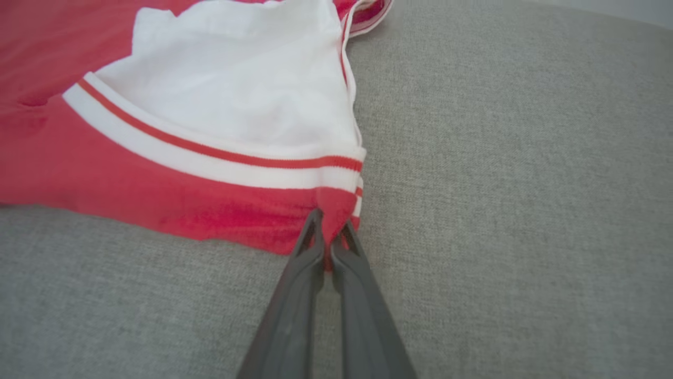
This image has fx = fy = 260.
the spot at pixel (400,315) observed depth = 9 centimetres
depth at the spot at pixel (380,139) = 13 centimetres
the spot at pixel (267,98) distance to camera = 12 centimetres
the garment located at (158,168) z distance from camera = 11 centimetres
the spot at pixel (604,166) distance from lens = 12 centimetres
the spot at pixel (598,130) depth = 14 centimetres
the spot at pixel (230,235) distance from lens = 10 centimetres
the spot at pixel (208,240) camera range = 10 centimetres
